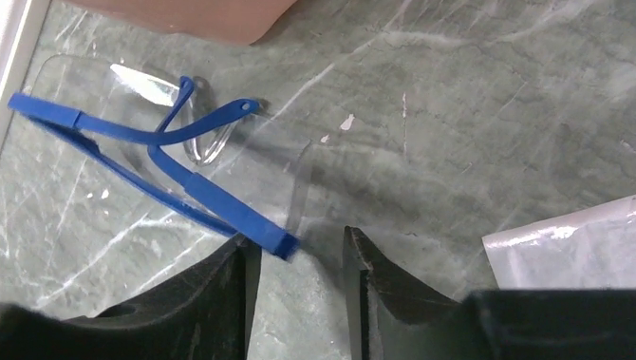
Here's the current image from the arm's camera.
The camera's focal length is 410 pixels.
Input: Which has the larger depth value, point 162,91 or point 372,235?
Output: point 162,91
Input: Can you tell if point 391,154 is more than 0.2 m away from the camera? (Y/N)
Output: N
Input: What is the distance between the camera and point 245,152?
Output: 0.18 m
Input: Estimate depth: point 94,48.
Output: 0.23 m
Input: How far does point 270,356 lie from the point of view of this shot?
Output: 0.17 m
